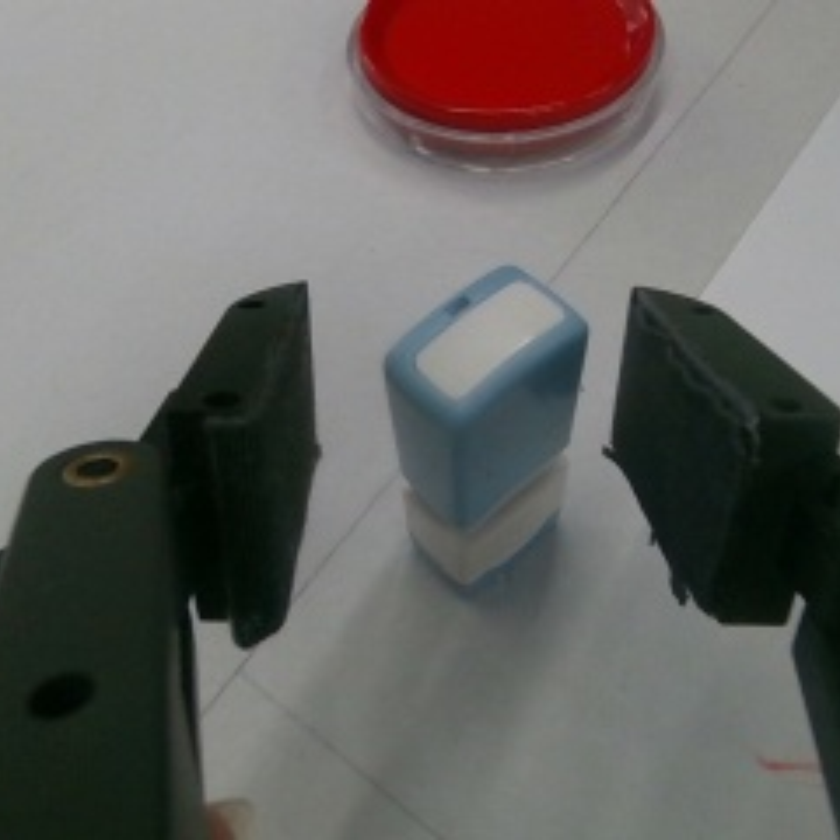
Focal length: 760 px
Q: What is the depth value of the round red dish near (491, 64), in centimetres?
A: about 18.7 centimetres
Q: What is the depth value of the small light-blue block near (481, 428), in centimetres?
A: about 9.0 centimetres
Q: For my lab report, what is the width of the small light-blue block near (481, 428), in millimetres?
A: about 31 millimetres
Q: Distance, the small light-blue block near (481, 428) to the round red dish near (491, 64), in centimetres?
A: about 13.2 centimetres
